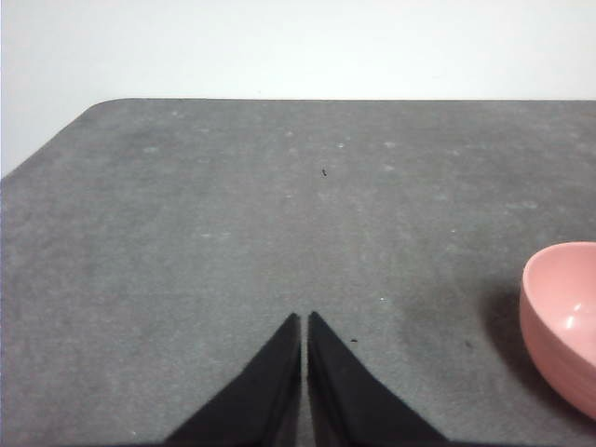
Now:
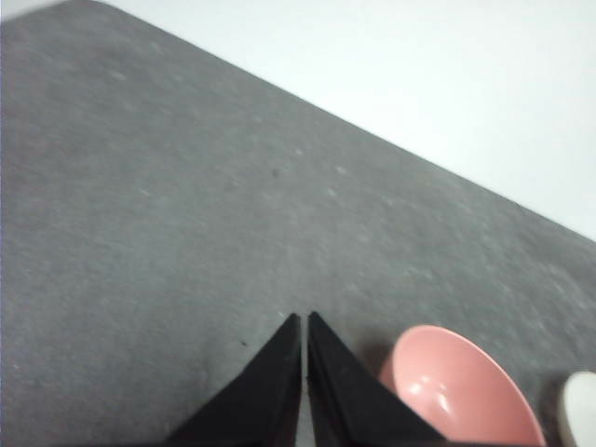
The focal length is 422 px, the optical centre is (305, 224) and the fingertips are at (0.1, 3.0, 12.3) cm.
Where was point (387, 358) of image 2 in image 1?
[521, 303]
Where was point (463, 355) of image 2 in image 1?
out of view
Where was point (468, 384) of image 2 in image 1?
out of view
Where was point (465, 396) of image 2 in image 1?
out of view
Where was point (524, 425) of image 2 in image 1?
out of view
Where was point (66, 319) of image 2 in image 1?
[169, 373]
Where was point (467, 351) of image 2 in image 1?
out of view
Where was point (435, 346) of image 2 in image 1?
[569, 267]
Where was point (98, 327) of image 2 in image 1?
[201, 371]
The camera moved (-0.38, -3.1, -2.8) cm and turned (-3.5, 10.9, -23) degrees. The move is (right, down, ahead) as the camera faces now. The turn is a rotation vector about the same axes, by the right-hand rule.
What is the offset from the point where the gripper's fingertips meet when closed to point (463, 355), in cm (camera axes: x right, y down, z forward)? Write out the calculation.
In image 1: out of view, so can't triangulate
Depth by eye: about 32.5 cm
Right of the camera = (x - centre x) * depth / focal length = (463 - 305) * 32.5 / 422 = 12.2 cm
Down from the camera = (y - centre y) * depth / focal length = (355 - 224) * 32.5 / 422 = 10.1 cm
From the fingertips = (right, down, depth) - fingertips = (12.2, 10.1, 32.5) - (0.1, 3.0, 12.3) = (12.1, 7.1, 20.2) cm
Between the fingers? no
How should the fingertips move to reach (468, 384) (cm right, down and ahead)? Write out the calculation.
In image 1: out of view, so can't triangulate
Depth by eye: about 32.5 cm
Right of the camera = (x - centre x) * depth / focal length = (468 - 305) * 32.5 / 422 = 12.6 cm
Down from the camera = (y - centre y) * depth / focal length = (384 - 224) * 32.5 / 422 = 12.3 cm
From the fingertips = (right, down, depth) - fingertips = (12.6, 12.3, 32.5) - (0.1, 3.0, 12.3) = (12.5, 9.3, 20.2) cm
Between the fingers? no
